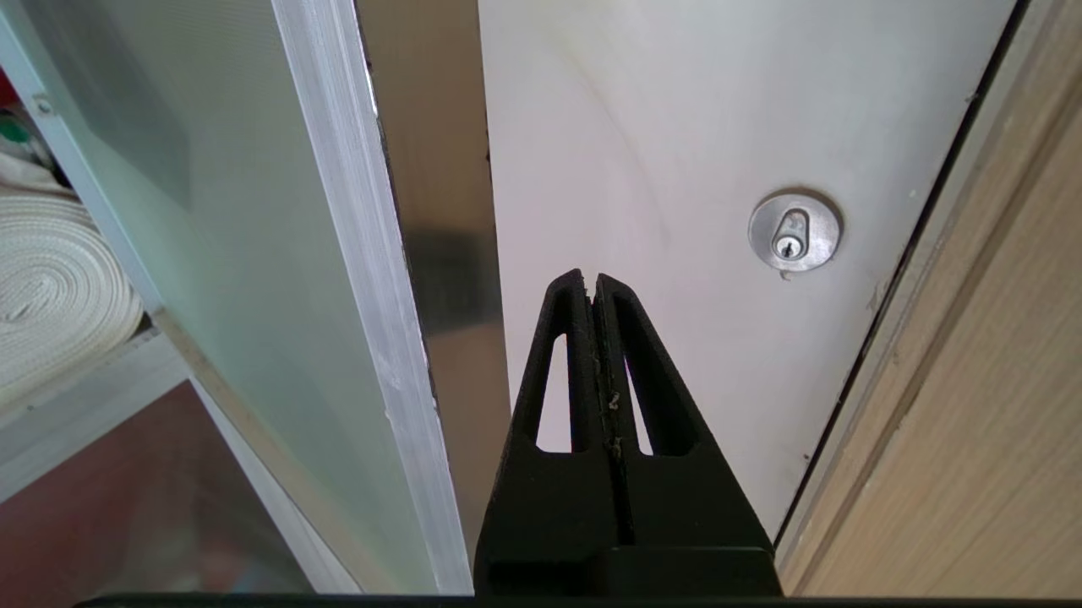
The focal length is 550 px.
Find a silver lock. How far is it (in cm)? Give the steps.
Position in the image: (795, 230)
Edges: (794, 190), (794, 271)
Size in pixels = 271 - 190 = 81 px
True size ~ 4.5 cm
Distance from the camera = focal length * true size / size in pixels = 550 * 4.5 / 81 = 30.6 cm
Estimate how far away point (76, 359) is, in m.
0.576
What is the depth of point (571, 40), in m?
0.314
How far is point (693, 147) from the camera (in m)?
0.305
